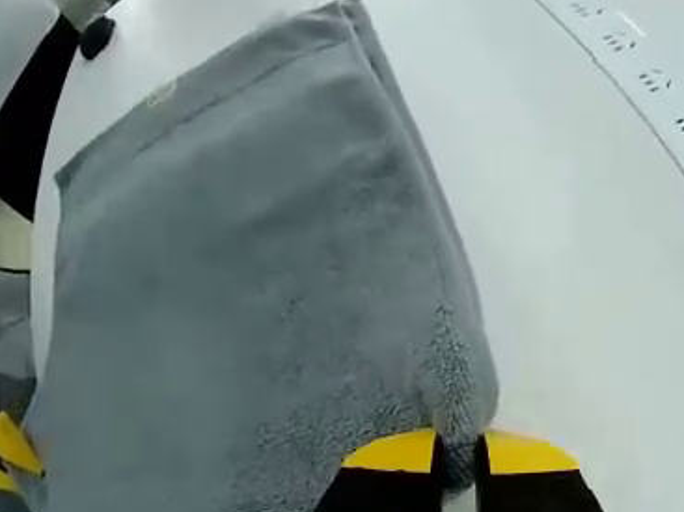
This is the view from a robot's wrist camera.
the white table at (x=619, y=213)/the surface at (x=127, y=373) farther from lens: surface at (x=127, y=373)
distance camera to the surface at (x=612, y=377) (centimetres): 15.0
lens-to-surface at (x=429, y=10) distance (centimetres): 25.7
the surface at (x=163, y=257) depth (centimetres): 24.9
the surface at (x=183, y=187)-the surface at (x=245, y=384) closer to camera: surface at (x=245, y=384)
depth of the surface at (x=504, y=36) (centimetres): 22.8
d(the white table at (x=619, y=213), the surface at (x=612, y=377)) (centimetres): 8.9
